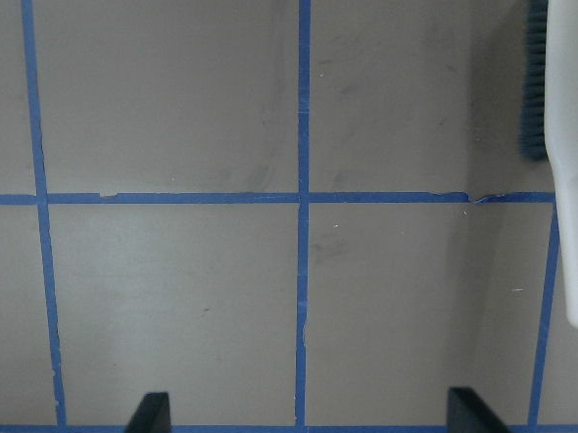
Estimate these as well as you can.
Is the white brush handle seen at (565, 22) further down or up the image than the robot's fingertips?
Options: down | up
up
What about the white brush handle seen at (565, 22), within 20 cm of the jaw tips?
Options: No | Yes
No
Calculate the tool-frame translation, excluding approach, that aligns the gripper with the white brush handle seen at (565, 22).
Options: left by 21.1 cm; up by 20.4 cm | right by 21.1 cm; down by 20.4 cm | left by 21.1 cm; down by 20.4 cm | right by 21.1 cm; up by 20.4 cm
right by 21.1 cm; up by 20.4 cm
